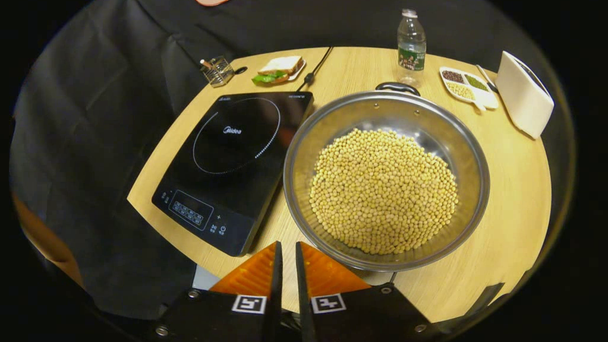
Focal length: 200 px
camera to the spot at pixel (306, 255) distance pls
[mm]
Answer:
119 millimetres.
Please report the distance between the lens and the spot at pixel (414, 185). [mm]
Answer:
214 millimetres.
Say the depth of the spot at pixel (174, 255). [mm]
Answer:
710 millimetres.
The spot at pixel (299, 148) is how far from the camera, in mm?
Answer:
225 millimetres.
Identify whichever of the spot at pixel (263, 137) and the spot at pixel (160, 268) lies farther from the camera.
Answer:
The spot at pixel (160, 268).
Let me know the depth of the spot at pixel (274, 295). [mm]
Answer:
71 millimetres.
